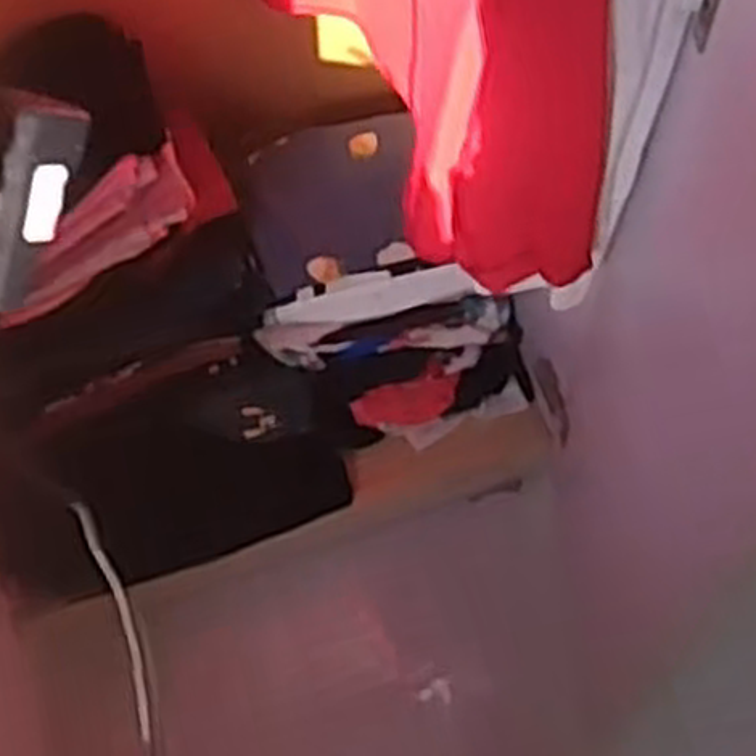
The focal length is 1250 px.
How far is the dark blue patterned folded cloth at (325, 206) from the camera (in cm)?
142.2
